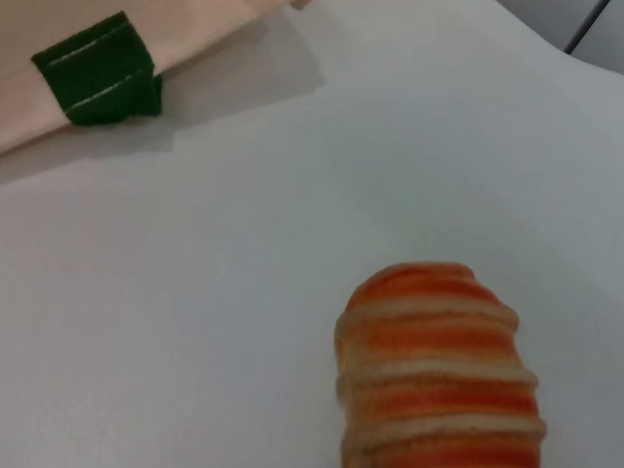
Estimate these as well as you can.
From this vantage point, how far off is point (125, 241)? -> Roughly 21.4 cm
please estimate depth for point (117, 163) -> Roughly 22.9 cm
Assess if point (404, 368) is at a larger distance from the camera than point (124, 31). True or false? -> False
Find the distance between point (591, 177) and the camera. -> Roughly 25.8 cm
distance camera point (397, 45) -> Roughly 28.2 cm
